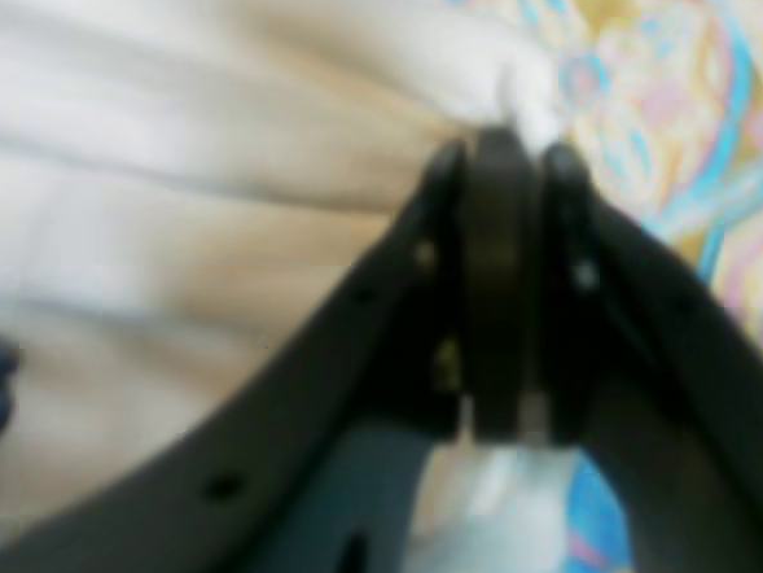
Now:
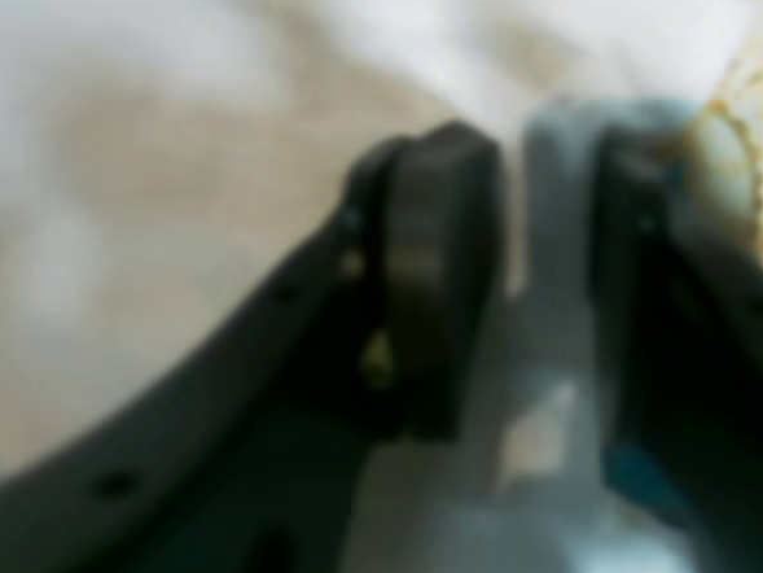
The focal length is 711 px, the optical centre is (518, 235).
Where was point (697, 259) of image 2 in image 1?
on the gripper
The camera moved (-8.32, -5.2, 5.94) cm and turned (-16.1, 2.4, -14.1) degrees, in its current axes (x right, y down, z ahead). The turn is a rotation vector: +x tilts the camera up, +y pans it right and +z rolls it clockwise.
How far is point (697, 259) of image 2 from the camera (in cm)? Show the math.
Match in image 1: it moves with the camera, so can't triangulate
Depth ≈ 8.4 cm
